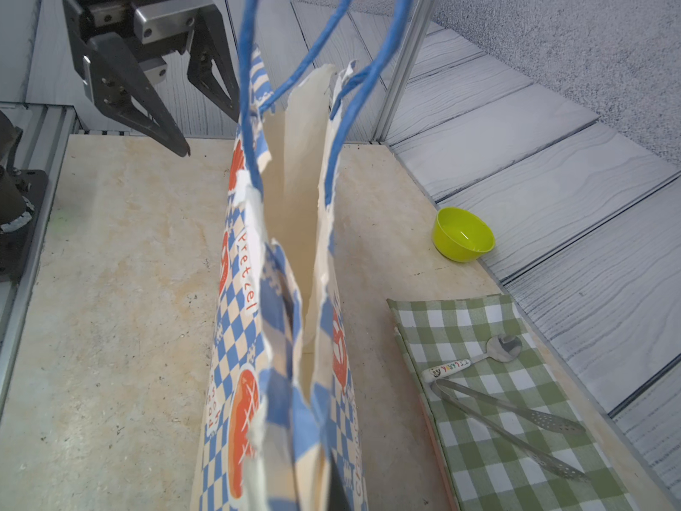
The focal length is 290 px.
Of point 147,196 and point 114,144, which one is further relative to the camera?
point 114,144

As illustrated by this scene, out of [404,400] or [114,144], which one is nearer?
[404,400]

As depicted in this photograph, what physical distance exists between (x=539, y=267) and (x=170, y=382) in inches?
22.15

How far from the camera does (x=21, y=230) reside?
32.6 centimetres

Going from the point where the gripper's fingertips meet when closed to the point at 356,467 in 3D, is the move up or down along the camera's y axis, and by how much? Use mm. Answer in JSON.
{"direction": "down", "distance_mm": 21}

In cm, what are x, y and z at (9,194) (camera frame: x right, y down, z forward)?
(-40.4, -7.0, 31.0)

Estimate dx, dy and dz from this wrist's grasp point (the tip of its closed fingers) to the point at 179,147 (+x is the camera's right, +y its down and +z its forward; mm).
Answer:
(-125, -139, 137)

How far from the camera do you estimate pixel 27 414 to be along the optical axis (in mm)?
232

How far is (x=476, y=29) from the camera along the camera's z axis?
609 mm

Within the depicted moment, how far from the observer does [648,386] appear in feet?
1.304

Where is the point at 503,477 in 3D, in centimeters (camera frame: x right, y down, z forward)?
(17.2, 22.2, 31.4)

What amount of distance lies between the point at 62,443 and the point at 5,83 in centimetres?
58.7

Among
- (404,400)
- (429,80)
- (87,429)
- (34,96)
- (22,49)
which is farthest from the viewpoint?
(429,80)

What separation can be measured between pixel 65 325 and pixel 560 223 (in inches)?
27.36

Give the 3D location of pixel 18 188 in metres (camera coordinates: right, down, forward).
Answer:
(-0.456, -0.089, 0.362)

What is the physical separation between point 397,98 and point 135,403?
0.777 metres

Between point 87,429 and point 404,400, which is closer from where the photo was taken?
point 87,429

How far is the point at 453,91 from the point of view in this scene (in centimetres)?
64.7

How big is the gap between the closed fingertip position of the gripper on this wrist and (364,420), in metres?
0.261

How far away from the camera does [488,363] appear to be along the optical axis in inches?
15.92

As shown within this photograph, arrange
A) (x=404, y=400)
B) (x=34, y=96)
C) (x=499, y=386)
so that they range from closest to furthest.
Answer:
(x=404, y=400), (x=499, y=386), (x=34, y=96)

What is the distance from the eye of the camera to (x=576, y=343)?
1.493ft

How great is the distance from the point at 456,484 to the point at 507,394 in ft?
0.468

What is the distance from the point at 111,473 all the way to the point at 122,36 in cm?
32.9

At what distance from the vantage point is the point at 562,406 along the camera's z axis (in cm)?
38.6

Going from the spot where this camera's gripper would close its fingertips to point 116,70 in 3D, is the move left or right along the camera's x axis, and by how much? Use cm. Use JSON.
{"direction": "left", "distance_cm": 14.5}

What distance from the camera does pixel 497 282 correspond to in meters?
0.549
